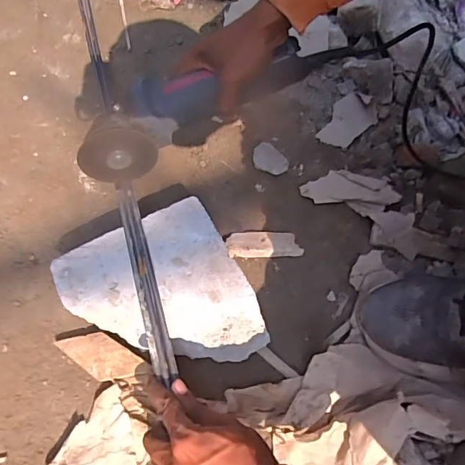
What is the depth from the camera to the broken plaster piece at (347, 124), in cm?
70.8
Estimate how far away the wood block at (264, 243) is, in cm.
58.9
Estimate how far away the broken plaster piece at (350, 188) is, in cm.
62.9
